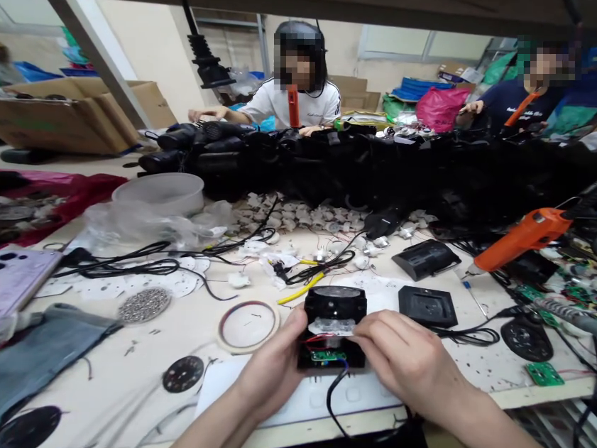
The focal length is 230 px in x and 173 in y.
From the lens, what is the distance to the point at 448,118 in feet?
6.188

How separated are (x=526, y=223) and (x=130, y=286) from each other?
2.045ft

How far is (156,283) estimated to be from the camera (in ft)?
1.481

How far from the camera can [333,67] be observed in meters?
2.333

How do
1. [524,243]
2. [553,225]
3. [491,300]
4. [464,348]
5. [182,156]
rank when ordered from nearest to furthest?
[553,225] < [524,243] < [464,348] < [491,300] < [182,156]

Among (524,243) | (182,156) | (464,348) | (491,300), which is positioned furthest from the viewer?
(182,156)

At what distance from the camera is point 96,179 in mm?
626

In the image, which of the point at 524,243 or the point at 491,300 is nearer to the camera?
the point at 524,243

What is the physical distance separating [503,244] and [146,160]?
2.882ft

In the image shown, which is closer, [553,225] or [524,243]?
[553,225]

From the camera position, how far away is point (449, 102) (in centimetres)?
173.8

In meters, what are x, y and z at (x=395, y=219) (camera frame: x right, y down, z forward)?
(0.212, -0.013, 0.461)

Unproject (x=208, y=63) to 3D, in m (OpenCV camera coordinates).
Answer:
(-0.067, -0.161, 0.171)

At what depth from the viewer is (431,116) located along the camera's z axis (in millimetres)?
1891

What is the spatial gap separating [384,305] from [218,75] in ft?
1.481

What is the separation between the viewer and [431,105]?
71.95 inches

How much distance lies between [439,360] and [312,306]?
5.41 inches

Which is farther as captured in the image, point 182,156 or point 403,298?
point 182,156

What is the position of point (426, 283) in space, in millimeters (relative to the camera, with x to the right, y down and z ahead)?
(250, 154, 416)

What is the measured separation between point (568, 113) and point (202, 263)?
11.164 ft

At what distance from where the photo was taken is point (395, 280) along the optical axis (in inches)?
16.66

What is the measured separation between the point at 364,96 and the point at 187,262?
9.806 feet

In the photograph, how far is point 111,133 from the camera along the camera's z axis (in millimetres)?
811
